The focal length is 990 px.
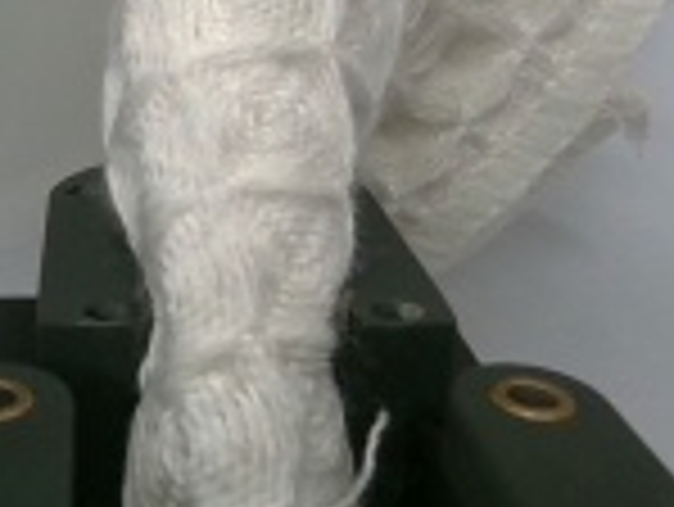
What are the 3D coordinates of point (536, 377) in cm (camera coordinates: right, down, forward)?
(1.4, 0.9, 7.8)

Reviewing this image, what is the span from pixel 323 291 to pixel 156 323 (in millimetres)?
13

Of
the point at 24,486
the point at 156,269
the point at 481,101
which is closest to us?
the point at 24,486

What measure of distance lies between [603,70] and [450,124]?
0.055ft

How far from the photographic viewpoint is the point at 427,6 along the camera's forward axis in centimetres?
10.4

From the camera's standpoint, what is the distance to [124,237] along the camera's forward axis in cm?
8.8

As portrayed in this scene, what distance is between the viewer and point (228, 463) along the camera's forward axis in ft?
0.226

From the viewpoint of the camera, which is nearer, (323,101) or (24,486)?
(24,486)

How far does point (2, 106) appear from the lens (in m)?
0.125

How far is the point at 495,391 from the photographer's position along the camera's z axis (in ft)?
0.247

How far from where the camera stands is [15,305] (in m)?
0.086

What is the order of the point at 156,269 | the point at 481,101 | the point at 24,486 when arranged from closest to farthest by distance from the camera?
the point at 24,486 → the point at 156,269 → the point at 481,101

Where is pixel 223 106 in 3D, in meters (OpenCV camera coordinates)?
(-0.009, -0.012, 0.080)

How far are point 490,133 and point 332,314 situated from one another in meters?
0.042

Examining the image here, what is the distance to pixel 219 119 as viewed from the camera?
0.260 feet

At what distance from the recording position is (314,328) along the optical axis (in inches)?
3.02

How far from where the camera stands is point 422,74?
0.109 metres

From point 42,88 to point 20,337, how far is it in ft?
0.176

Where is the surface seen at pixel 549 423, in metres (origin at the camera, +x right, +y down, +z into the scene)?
(0.014, 0.011, 0.072)

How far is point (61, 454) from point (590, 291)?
10.5 centimetres

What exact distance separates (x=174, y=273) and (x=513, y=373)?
2.6 cm

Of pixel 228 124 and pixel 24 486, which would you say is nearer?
pixel 24 486
